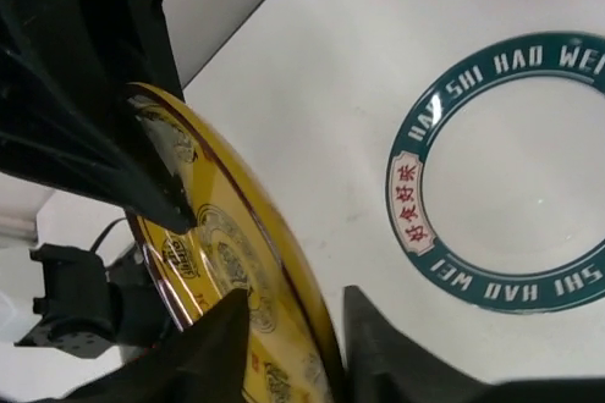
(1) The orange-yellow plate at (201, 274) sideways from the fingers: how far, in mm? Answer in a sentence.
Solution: The TCP must translate sideways to align with the orange-yellow plate at (201, 274), by 41 millimetres to the left.
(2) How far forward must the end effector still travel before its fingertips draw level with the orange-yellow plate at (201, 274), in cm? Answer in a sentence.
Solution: In the pointing direction, the distance still to close between the jaws and the orange-yellow plate at (201, 274) is 3.5 centimetres.
